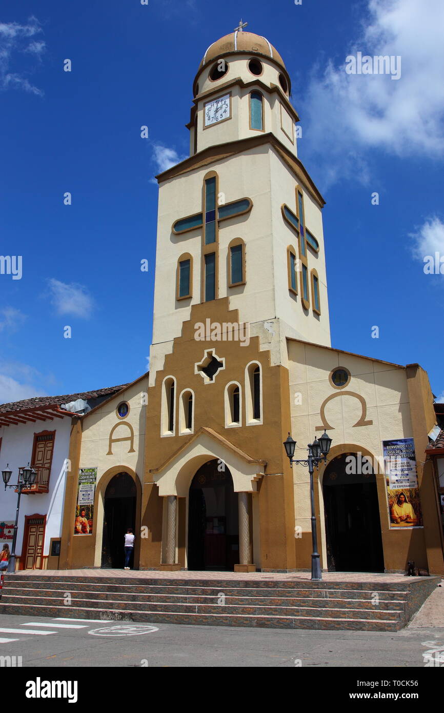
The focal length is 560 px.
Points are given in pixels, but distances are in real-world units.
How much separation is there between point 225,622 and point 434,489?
751 cm

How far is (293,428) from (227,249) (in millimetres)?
7616

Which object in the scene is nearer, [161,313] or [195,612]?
[195,612]

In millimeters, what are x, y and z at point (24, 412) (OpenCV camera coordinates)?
(-8628, 2451, 24391)

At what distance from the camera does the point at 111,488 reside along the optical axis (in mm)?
22672

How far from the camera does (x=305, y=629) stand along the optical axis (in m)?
11.3

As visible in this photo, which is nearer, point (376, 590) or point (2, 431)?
point (376, 590)

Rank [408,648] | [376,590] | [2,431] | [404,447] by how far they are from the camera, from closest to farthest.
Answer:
[408,648] < [376,590] < [404,447] < [2,431]

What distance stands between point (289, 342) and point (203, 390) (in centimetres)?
362

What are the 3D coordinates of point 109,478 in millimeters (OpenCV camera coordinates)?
(-4551, 4945, 22594)

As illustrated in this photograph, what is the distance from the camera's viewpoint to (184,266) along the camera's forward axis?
23.1 m

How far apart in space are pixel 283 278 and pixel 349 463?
291 inches

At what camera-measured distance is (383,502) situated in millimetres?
17078

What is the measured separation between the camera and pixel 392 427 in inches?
688

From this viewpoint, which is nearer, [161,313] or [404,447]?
[404,447]

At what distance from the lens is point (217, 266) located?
22031 mm

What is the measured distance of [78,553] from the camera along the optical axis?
72.4ft

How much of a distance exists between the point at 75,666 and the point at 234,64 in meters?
24.5

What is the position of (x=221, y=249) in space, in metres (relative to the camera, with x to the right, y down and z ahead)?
(-0.03, -4.25, 22.19)

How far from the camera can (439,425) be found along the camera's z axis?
2050 centimetres

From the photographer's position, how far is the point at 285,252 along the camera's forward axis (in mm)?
21844

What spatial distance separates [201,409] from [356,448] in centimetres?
575

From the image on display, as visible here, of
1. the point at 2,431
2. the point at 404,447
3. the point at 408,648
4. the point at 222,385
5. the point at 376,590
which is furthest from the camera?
the point at 2,431
